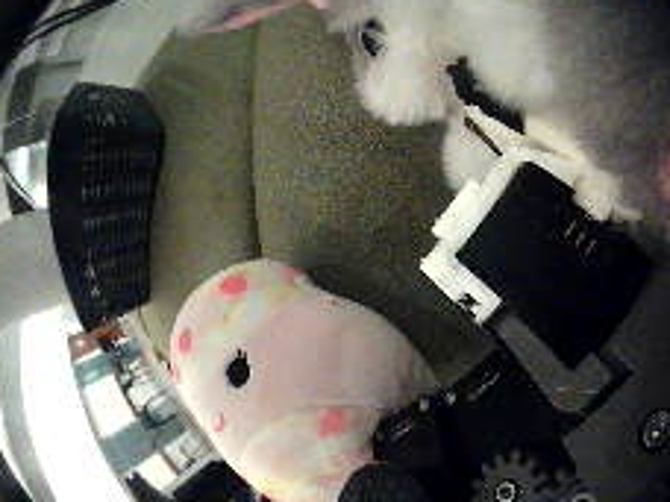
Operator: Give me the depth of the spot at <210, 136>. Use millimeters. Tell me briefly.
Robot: From the viewpoint of this photo, the spot at <210, 136> is 179 millimeters away.
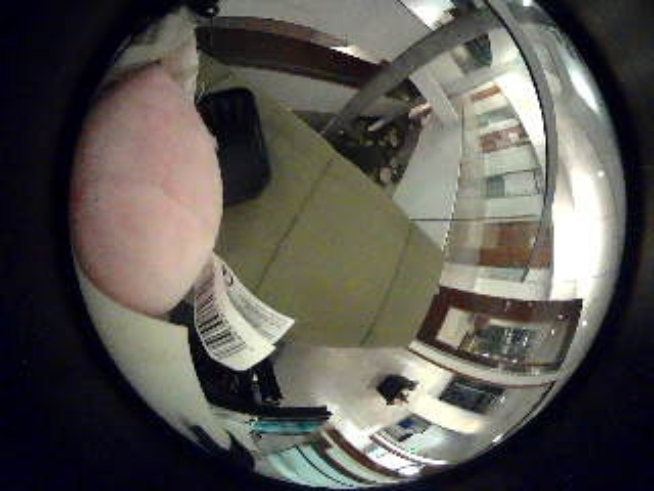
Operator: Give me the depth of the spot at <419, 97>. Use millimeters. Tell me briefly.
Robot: From the viewpoint of this photo, the spot at <419, 97> is 5045 millimeters away.
